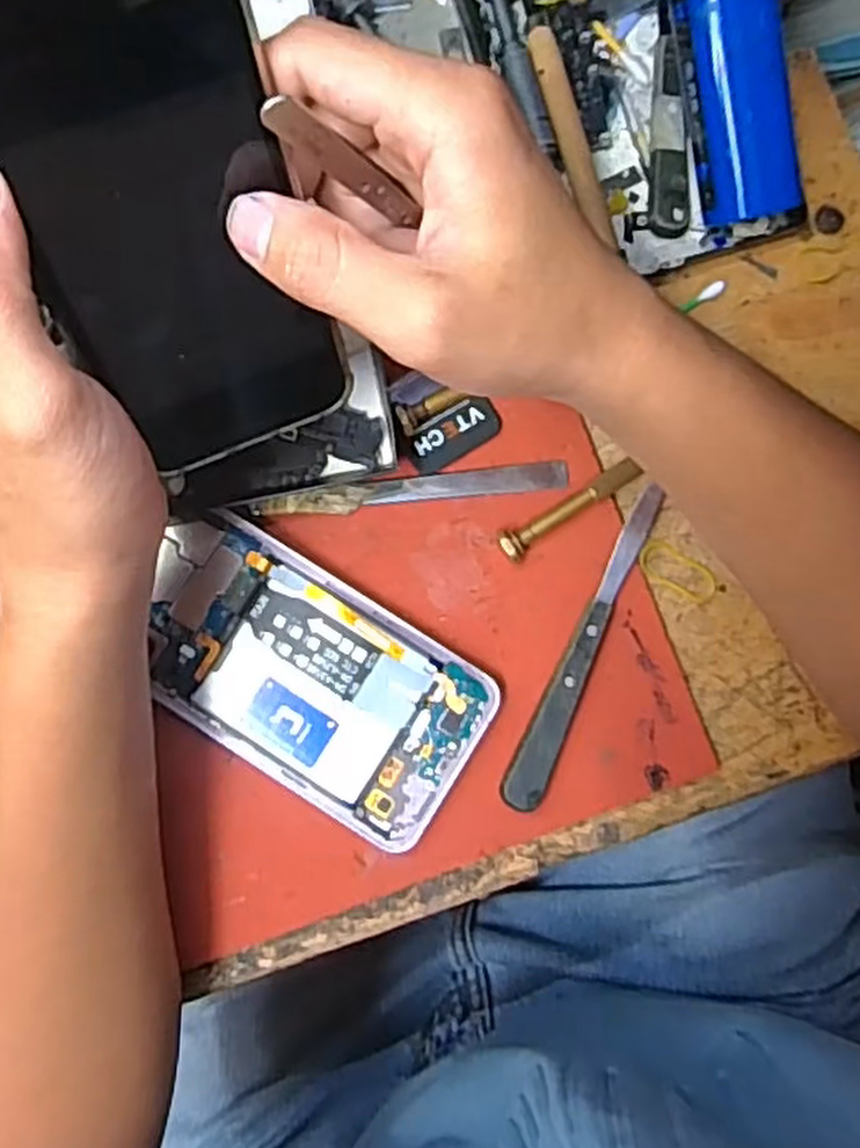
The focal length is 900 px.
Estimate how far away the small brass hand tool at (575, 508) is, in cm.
35.7
